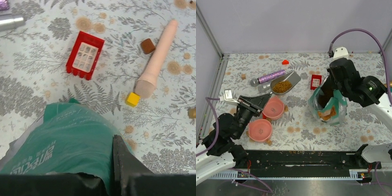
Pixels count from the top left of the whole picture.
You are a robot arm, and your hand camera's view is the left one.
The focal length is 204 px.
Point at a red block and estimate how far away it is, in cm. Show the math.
Pixel: (85, 55)
Edge pixels: (76, 75), (93, 35)
Size in pixels = sqrt((93 - 76)**2 + (75 - 35)**2) = 43 px
Actual size ~ 10.4 cm
Distance from the camera = focal length * actual size / size in pixels = 204 * 10.4 / 43 = 49.3 cm
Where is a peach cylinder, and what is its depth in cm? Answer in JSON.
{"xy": [155, 61], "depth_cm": 50.2}
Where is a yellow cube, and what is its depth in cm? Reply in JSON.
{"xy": [131, 99], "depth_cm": 48.4}
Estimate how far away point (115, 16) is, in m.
0.538
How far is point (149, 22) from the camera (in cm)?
55.4
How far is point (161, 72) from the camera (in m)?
0.537
